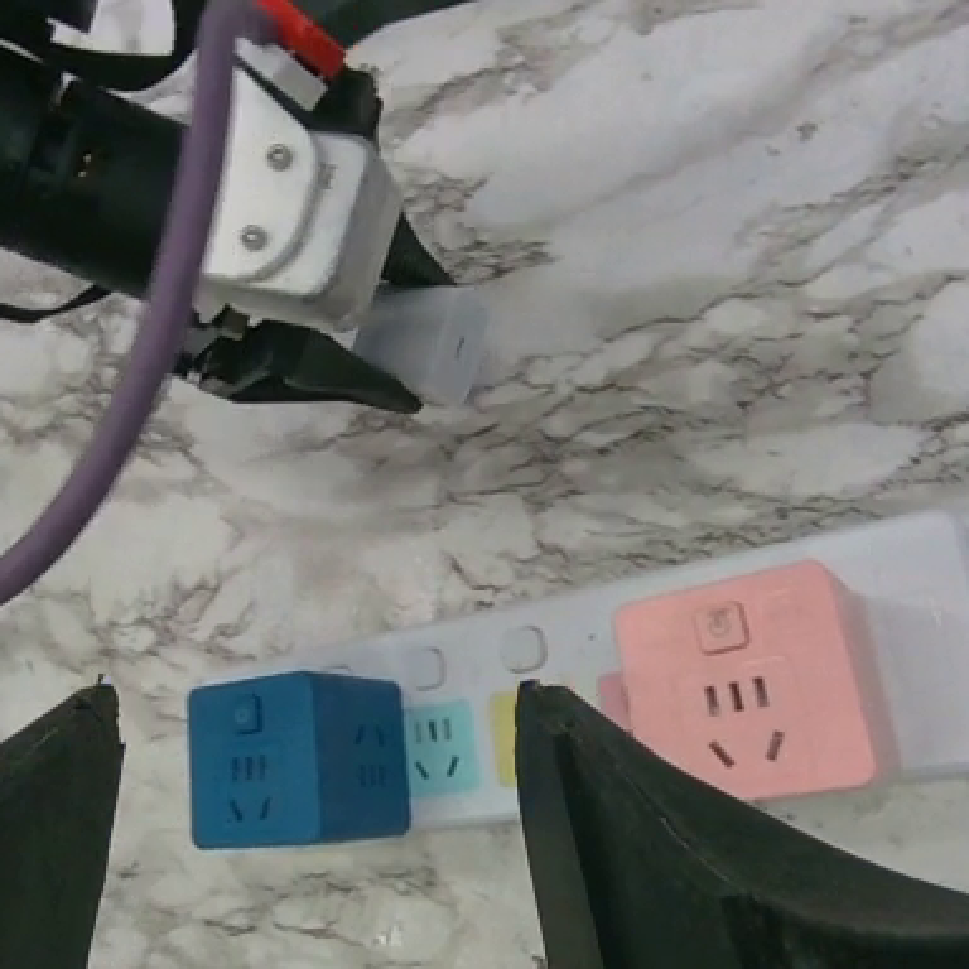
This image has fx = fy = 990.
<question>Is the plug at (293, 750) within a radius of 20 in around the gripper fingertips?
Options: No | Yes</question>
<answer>Yes</answer>
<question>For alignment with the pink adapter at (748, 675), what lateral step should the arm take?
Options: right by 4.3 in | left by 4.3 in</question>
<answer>right by 4.3 in</answer>
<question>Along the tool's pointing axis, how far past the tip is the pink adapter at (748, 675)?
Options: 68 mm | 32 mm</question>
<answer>68 mm</answer>
